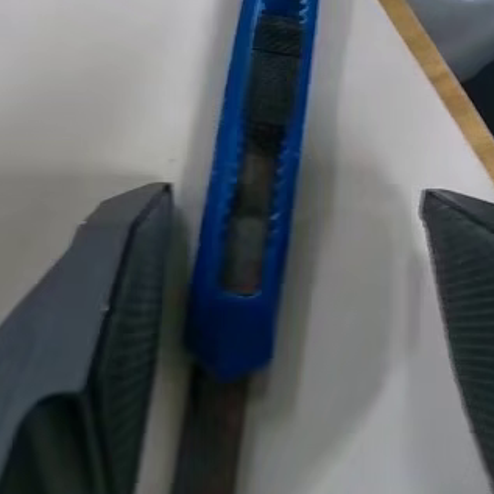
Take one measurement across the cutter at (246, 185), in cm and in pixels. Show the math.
True span ≈ 1.4 cm
Edge pixels: (211, 181), (293, 192)
Apparent span = √((293 − 211)² + (192 − 181)²) = 83 px
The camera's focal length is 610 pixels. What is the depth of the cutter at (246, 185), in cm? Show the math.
Distance = focal length × true span ÷ apparent span = 610 × 1.4 ÷ 83 = 10.3 cm
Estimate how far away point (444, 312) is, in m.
0.10
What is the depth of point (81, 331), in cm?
6.4
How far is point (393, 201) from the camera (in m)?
0.11
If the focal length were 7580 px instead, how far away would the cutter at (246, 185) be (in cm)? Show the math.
Distance = focal length × true span ÷ apparent span = 7580 × 1.4 ÷ 83 = 127.9 cm
